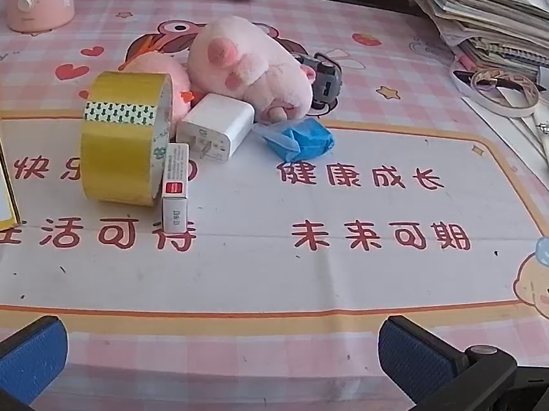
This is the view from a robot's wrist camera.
d(the small carton at (175,188), the tape roll at (124,138)) - 44mm
the charger span across - 45mm
closer to viewer the tape roll vs the charger - the tape roll
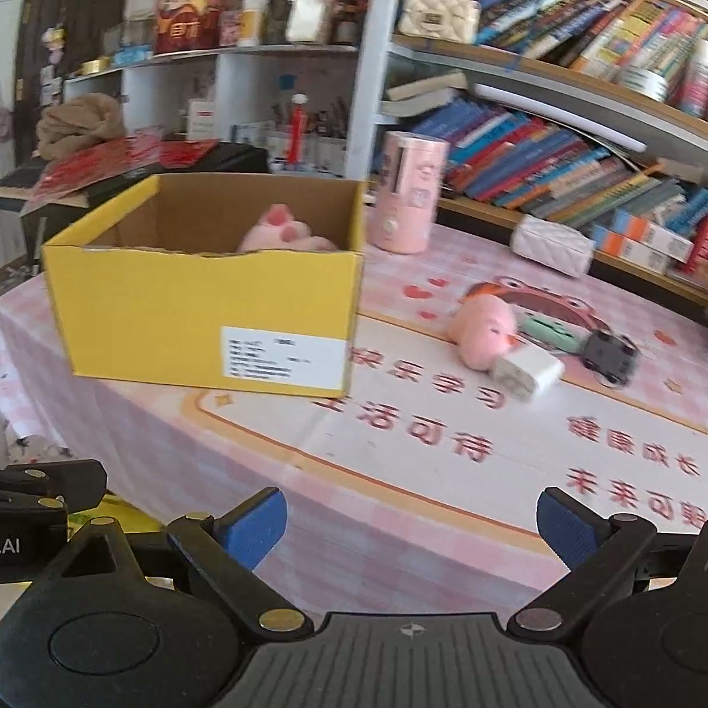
d(the peach oval soft toy at (484,331), the small black toy car at (610,354)) - 146mm
the white charger block span across - 47mm
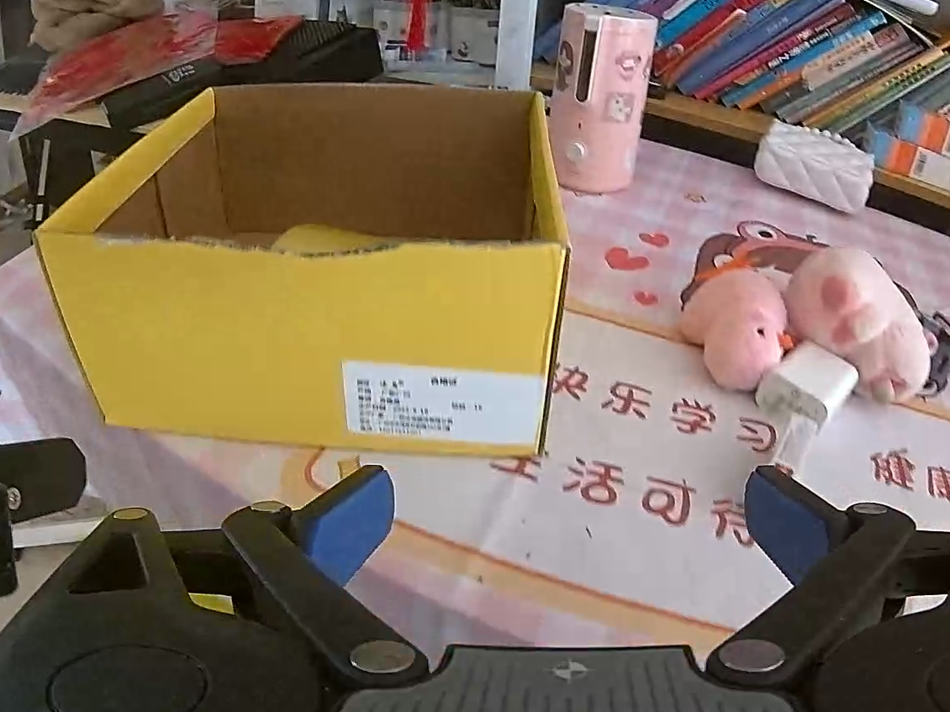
d(the white quilted pouch at (817,165), the white charger at (805,387)) - 343mm
